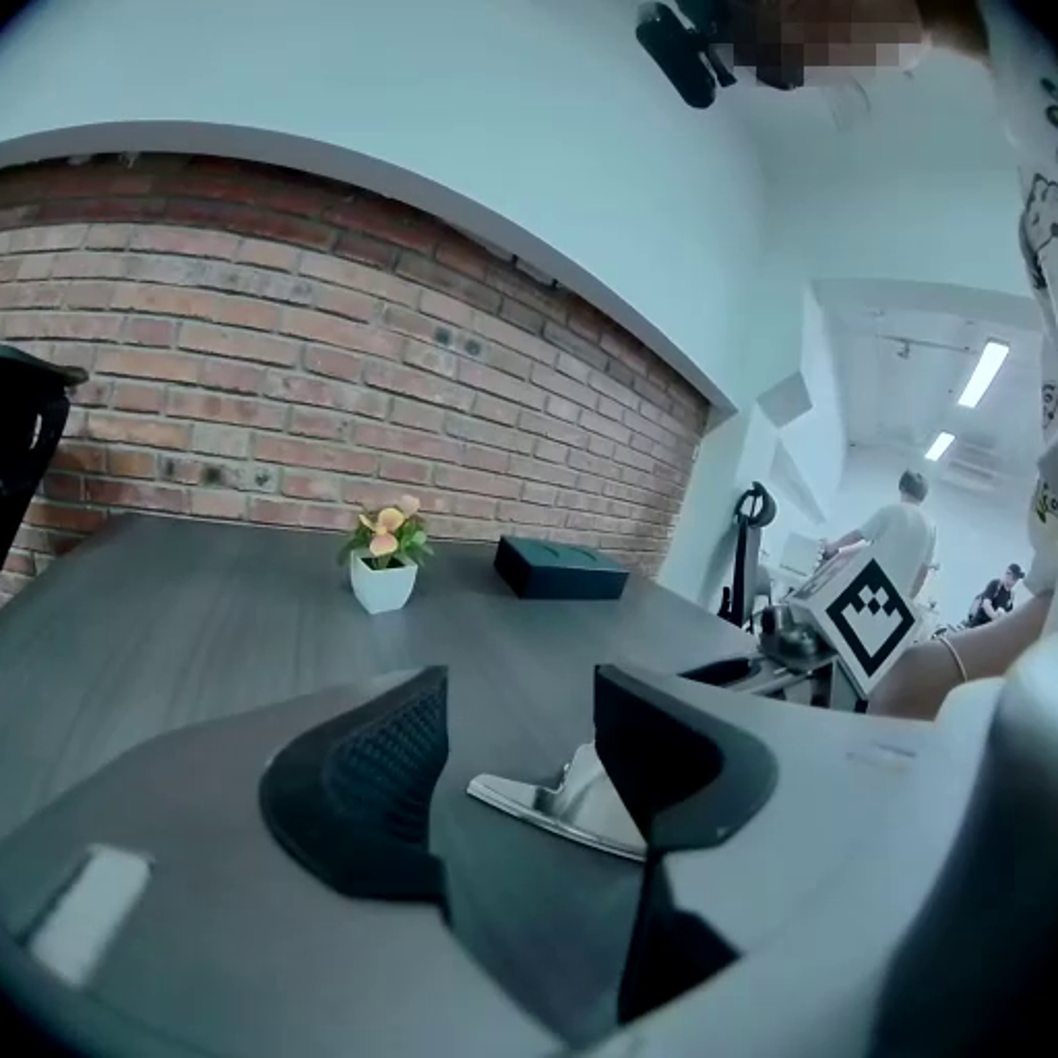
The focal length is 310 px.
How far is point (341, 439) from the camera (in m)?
0.54
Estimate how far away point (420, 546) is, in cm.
40.2
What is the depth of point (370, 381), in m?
0.54
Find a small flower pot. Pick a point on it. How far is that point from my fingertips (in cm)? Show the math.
Where the fingertips would meet: at (545, 666), depth ≈ 11.0 cm
Small flower pot: at (383, 589), depth ≈ 36.8 cm
Forward = object depth − fingertip depth = 36.8 − 11.0 = 25.8 cm
Right of the fingertips ≈ -18.4 cm
Down from the fingertips ≈ 3.1 cm
Distance = √(forward² + right² + down²) = √(25.8² + (-18.4)² + 3.1²) = 31.8 cm
